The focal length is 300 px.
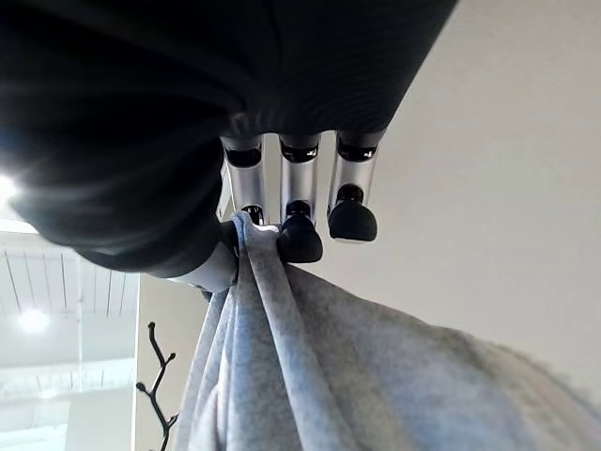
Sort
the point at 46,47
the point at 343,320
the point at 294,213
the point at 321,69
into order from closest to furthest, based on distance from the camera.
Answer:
the point at 46,47 → the point at 321,69 → the point at 343,320 → the point at 294,213

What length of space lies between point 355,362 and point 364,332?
0.034 feet

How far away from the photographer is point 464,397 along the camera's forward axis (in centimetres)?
9.5

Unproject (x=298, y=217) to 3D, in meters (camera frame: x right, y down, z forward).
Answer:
(0.005, -0.010, 0.132)

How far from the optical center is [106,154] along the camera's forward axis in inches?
1.85

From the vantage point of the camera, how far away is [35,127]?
4.6 centimetres

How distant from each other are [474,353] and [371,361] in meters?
0.052

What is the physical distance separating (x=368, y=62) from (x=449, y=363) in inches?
3.98

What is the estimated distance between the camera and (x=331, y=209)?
0.134 m

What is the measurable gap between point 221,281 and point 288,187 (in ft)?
0.186

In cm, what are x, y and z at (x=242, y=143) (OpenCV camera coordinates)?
(-1.6, -3.6, 11.0)

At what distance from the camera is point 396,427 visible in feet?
0.280

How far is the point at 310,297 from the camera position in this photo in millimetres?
100

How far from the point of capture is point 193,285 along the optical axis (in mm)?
100

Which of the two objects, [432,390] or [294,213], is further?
[294,213]

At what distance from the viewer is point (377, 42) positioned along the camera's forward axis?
57mm

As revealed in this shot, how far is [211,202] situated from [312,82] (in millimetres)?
36

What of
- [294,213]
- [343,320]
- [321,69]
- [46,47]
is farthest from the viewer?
[294,213]

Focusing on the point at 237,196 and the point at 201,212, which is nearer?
the point at 201,212

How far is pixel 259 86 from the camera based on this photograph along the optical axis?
62mm

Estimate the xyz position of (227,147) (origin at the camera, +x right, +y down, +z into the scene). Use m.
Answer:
(-0.023, -0.037, 0.117)

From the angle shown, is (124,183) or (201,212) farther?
(201,212)

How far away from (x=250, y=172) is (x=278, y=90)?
74 mm
